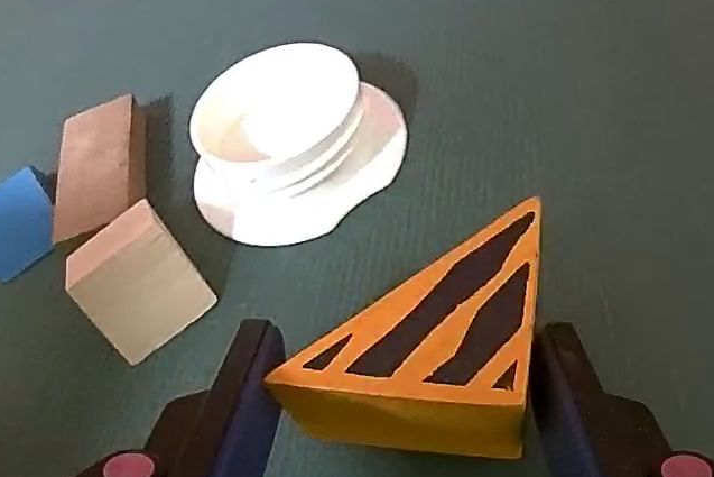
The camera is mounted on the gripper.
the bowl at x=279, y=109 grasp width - 4.8 cm
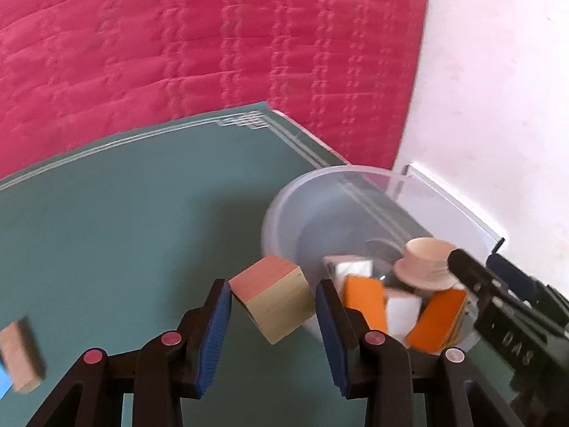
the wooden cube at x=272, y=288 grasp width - 3.0 cm
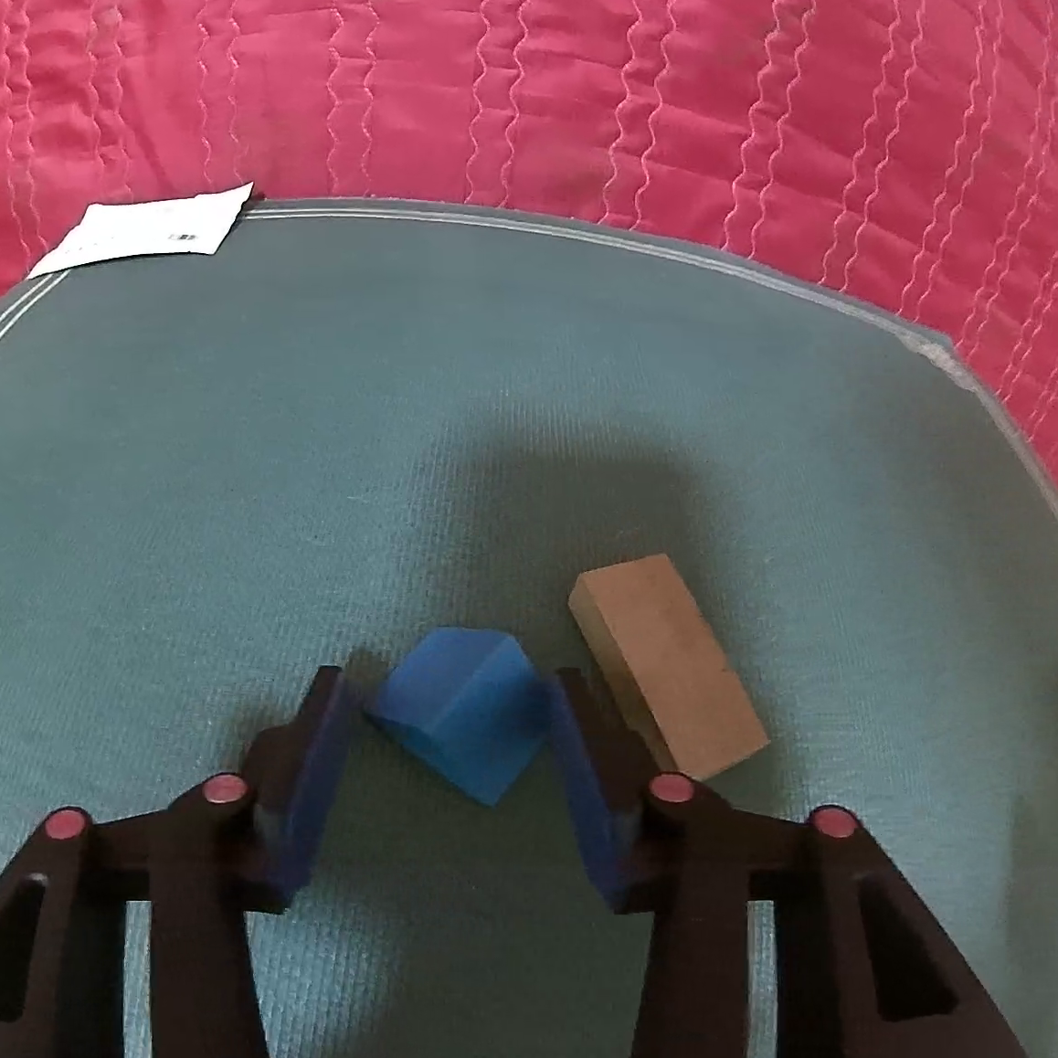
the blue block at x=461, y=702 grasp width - 3.6 cm
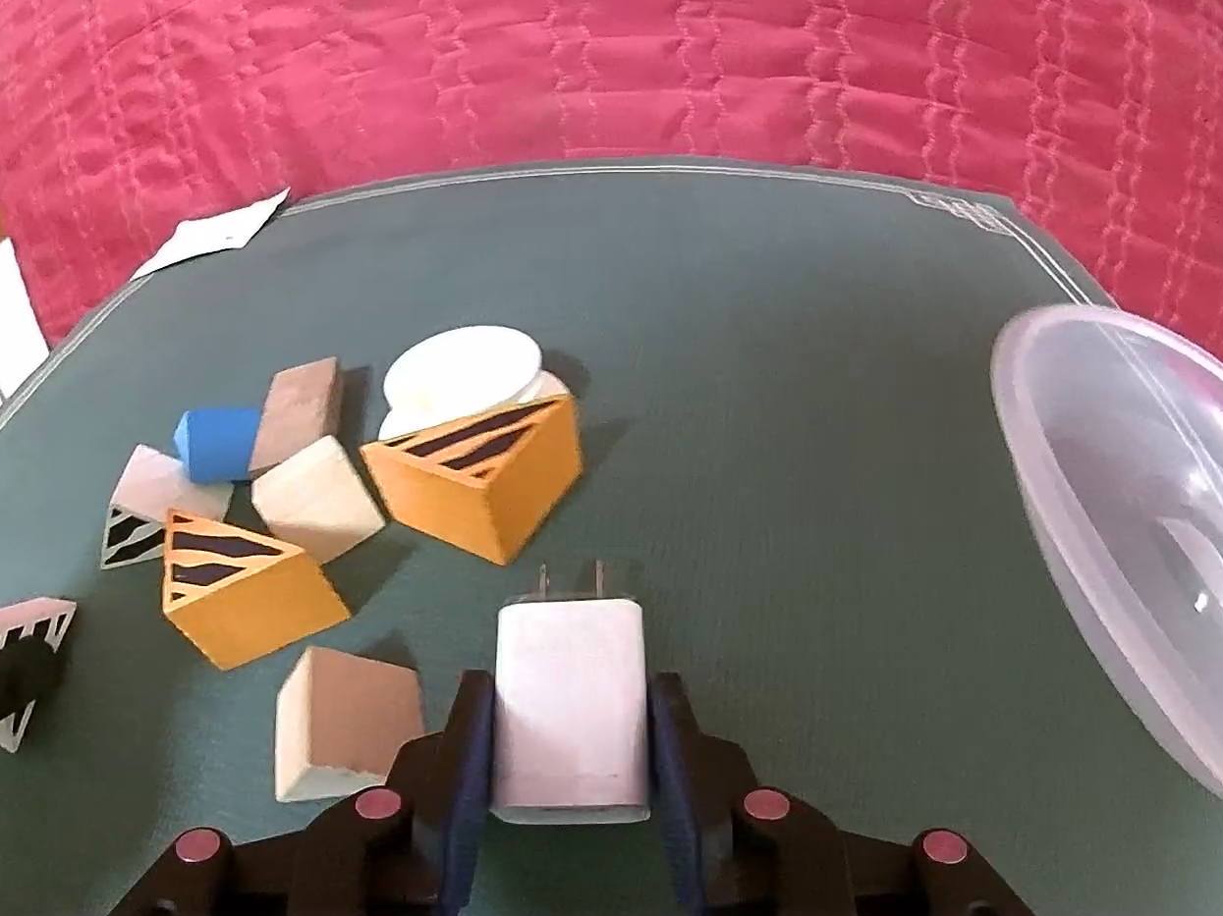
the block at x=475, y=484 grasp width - 3.9 cm
